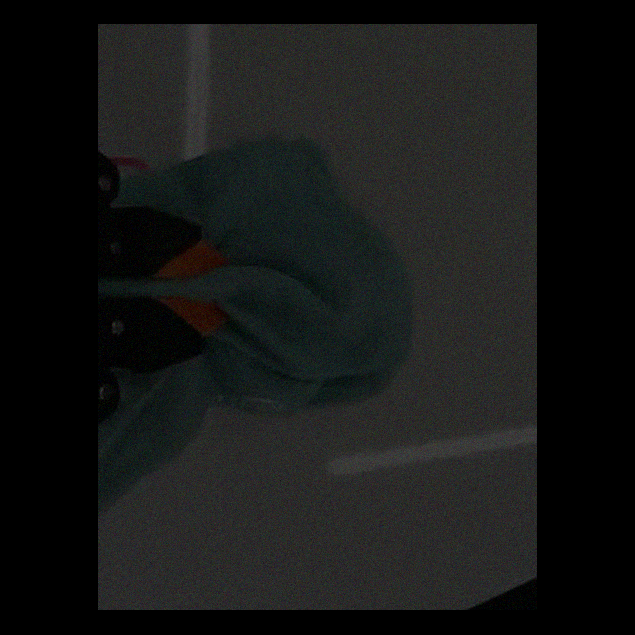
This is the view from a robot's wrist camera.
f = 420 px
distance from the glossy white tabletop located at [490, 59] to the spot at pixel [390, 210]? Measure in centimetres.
Approximately 13.9 cm.
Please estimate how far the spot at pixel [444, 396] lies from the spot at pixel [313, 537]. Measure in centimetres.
Approximately 12.3 cm.
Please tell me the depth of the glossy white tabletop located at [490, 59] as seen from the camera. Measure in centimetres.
Approximately 28.9 cm.
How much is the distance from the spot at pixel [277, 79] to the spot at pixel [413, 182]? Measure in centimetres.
Approximately 10.5 cm.
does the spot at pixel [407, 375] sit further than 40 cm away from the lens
No.
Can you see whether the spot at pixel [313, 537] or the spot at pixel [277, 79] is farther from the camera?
The spot at pixel [313, 537].
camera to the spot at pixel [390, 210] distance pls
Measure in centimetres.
Approximately 26.1 cm.
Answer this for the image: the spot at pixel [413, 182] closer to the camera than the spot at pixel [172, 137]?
No.
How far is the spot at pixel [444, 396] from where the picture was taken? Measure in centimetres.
Approximately 29.8 cm.
